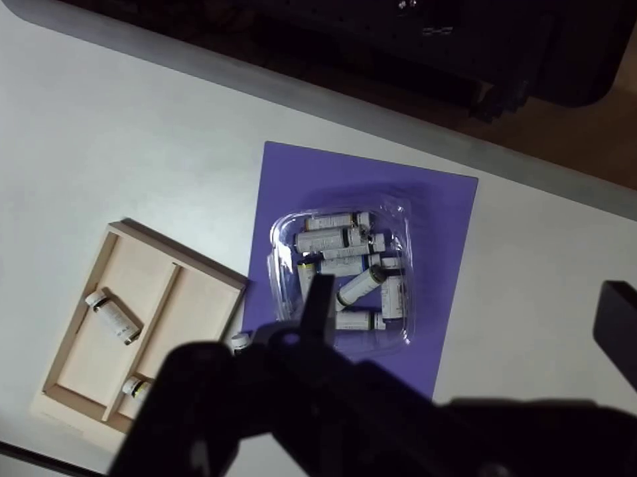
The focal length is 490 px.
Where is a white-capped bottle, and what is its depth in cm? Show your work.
Pixel: (117, 320)
Edges: (91, 294), (135, 339)
Size in the image = sqrt((135 - 91)^2 + (339 - 294)^2) = 63 px
Real size: about 7.8 cm
Depth = focal length * real size / size in the image = 490 * 7.8 / 63 = 60.7 cm
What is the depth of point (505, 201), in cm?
58.8
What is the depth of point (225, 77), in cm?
57.3
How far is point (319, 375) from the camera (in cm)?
9.7
